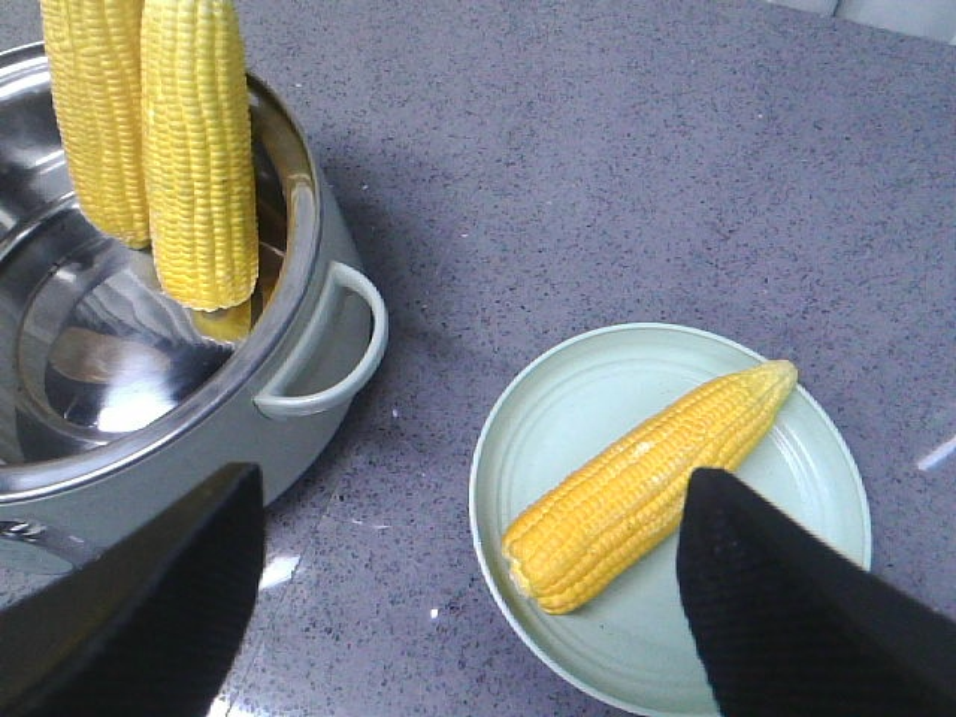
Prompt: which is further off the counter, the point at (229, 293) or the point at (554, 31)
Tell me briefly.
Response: The point at (229, 293) is higher.

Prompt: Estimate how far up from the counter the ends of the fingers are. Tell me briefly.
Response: I'd estimate 27.8 centimetres.

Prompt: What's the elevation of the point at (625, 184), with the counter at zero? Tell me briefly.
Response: It's 0.0 centimetres up.

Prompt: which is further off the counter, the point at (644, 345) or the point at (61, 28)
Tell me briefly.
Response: The point at (61, 28) is higher.

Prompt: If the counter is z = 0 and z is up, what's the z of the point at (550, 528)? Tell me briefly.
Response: Its height is 4.9 centimetres.

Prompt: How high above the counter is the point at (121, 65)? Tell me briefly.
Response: Its height is 16.0 centimetres.

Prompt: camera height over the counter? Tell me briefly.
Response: It's 39.9 centimetres up.

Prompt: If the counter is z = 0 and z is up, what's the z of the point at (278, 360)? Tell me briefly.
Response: Its height is 12.6 centimetres.

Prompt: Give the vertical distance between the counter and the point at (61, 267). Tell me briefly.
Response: Its height is 4.3 centimetres.

